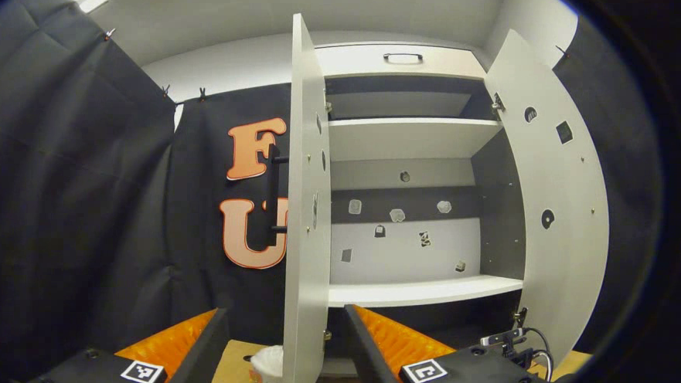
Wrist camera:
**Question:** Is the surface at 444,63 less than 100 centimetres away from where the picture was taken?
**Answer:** Yes.

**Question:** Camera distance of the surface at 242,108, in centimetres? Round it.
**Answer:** 118 centimetres.

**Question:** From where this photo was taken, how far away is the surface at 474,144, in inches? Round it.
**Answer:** 30 inches.

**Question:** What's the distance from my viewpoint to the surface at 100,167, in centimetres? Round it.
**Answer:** 56 centimetres.

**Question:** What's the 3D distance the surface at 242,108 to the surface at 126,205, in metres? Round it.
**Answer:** 0.81 metres.

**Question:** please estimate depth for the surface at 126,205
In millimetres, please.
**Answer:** 685 millimetres.

